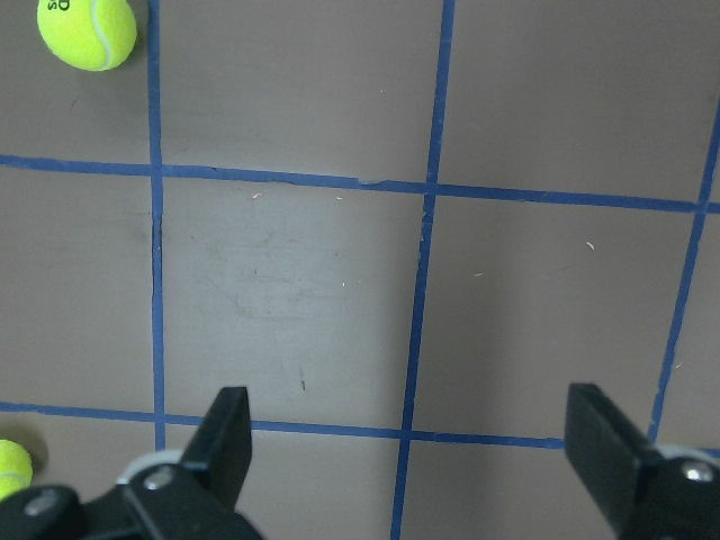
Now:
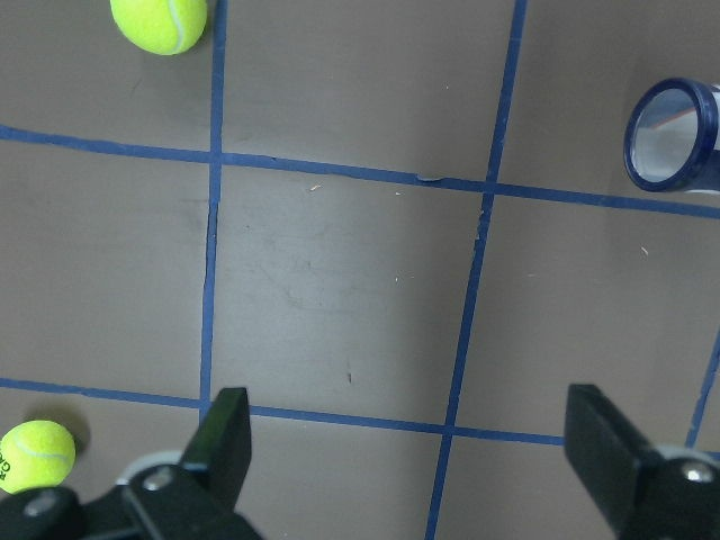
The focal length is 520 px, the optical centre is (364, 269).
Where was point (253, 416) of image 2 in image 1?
hidden
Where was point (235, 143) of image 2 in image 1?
[175, 155]
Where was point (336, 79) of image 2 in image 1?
[271, 87]
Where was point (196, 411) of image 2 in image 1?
[151, 424]
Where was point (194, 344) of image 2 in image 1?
[145, 358]
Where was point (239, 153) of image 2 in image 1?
[179, 165]
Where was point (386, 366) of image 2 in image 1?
[338, 371]
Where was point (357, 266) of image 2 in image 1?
[303, 272]
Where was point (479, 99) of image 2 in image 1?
[415, 101]
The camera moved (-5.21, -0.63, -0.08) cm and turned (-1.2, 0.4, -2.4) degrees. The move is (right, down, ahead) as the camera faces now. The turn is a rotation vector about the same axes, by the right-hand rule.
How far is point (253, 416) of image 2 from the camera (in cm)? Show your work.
Same point in image 1: hidden, so can't triangulate
Estimated depth ~ 50.5 cm
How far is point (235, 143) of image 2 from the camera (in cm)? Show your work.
Same point in image 1: (175, 155)
Lens distortion: small
Without the rotation = (175, 155) rotated by (1.2, -0.4, 2.4) degrees = (175, 135)
Parallax in x = 175 - 235 = -60 px
Pixels from centre = 175 - 364 = -189 px
Depth = (focal length * move right - pixels from centre * move ahead) / parallax = (520 * (-5.21) - (-189) * (-0.08)) / (-60) = (-2709.2 - 15.12) / (-60) = -2724.32 / (-60) = 45.4 cm
